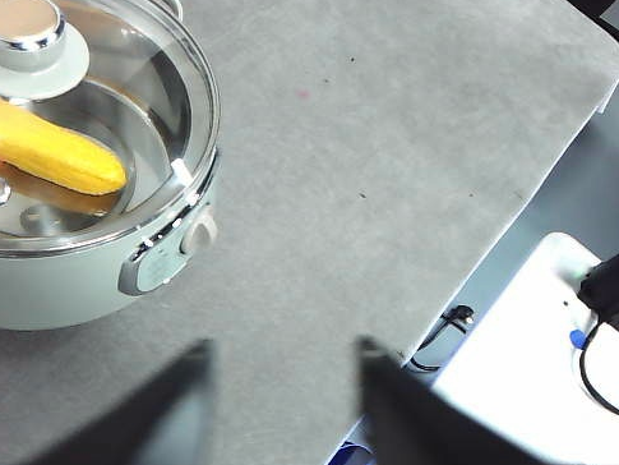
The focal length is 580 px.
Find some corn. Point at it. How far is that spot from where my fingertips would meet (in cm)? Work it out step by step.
Where the fingertips would meet: at (283, 356), depth: about 13.3 cm
Corn: at (33, 144), depth: about 40.3 cm
Forward = object depth - fingertip depth = 40.3 - 13.3 = 27.0 cm
Right of the fingertips: about -17.3 cm
Down from the fingertips: about -9.2 cm
Straight-line distance = sqrt(forward^2 + right^2 + down^2) = sqrt(27.0^2 + (-17.3)^2 + (-9.2)^2) = 33.4 cm
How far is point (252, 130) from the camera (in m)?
0.574
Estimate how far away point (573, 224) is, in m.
1.746
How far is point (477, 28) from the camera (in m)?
0.744
